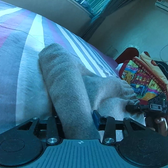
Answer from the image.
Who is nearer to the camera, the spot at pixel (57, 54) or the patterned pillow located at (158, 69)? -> The spot at pixel (57, 54) is closer.
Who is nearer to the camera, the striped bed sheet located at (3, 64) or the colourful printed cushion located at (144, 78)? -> The striped bed sheet is closer.
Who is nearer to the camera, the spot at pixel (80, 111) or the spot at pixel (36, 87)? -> The spot at pixel (80, 111) is closer.
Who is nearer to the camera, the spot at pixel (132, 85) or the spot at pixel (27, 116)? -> The spot at pixel (27, 116) is closer.
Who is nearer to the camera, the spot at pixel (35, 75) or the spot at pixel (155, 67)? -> The spot at pixel (35, 75) is closer.
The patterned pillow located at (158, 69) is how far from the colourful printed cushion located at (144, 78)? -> Estimated: 17.1 centimetres.
